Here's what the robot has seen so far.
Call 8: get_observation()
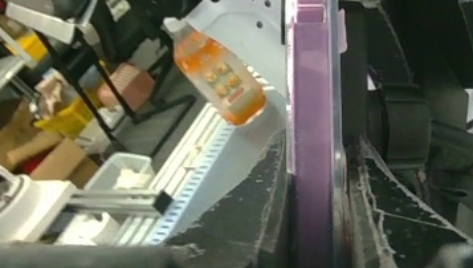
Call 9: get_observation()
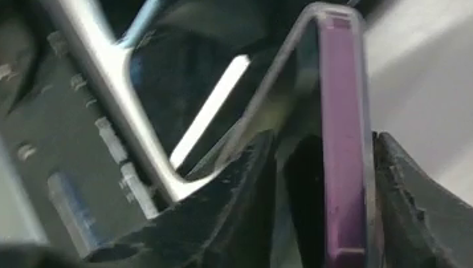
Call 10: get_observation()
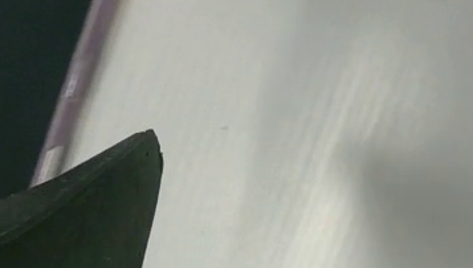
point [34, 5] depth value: 27.0 cm
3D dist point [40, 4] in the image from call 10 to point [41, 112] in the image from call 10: 4.8 cm
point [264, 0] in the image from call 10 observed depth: 21.7 cm
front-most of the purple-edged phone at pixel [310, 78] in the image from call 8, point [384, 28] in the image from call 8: the purple-edged phone at pixel [310, 78] in the image from call 8
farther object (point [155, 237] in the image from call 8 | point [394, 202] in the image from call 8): point [155, 237] in the image from call 8
